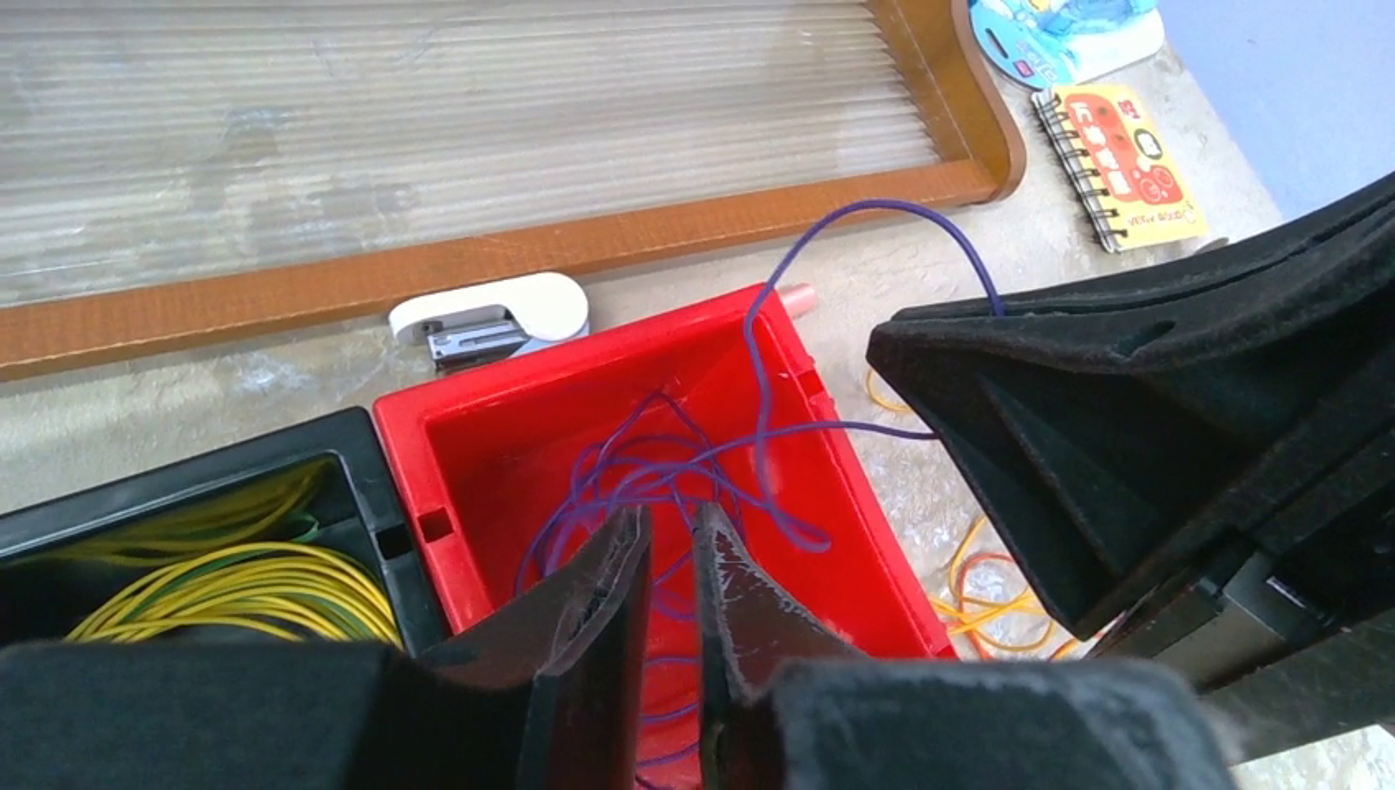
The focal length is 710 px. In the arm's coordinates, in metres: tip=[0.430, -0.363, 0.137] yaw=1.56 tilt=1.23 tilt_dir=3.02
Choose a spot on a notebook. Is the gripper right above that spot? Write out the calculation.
Notebook: pixel (1106, 140)
Spot straight below the gripper: (587, 589)
Error right in the image ≈ 0.276 m
Error up in the image ≈ 0.256 m
Image right, in the arm's axes = (cos(yaw), sin(yaw)) = (cos(1.56), sin(1.56)) = (0.011, 1.000)
Image up, in the arm's axes = (-sin(yaw), cos(yaw)) = (-1.000, 0.011)
Move = error right · image right + error up · image up = 0.276 · (0.011, 1.000) + 0.256 · (-1.000, 0.011) = (-0.253, 0.279) m
Target = tip + move = (0.430, -0.363) + (-0.253, 0.279) = (0.177, -0.084) m
Distance to move = √((-0.253)² + 0.279²) = 0.377 m
Lined up (within 0.02 m)? 0.377 ≥ 0.02, so no
